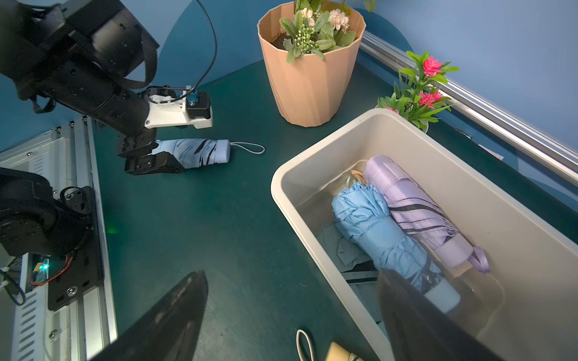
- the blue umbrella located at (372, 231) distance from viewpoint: 0.27 metres
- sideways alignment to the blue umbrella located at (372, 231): right 0.11 metres
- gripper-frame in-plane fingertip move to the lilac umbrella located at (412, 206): right 0.16 metres, down 0.07 metres
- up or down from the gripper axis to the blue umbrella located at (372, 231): down
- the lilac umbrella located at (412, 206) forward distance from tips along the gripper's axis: 0.16 metres
